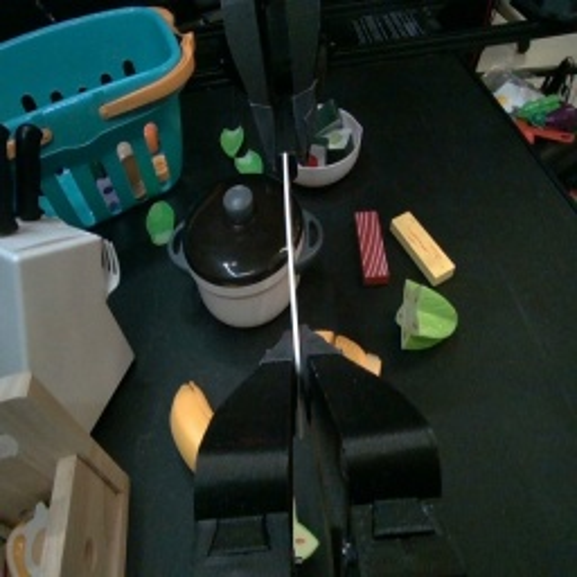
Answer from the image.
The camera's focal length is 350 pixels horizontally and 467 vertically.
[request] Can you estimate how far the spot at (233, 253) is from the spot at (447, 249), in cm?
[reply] 23.9 centimeters
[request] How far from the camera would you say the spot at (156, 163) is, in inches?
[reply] 17.7 inches
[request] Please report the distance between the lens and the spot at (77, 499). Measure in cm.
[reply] 21.0 centimeters
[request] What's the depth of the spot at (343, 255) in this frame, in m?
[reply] 0.395 meters
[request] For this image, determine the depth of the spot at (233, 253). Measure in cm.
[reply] 30.3 centimeters
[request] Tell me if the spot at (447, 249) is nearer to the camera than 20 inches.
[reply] yes
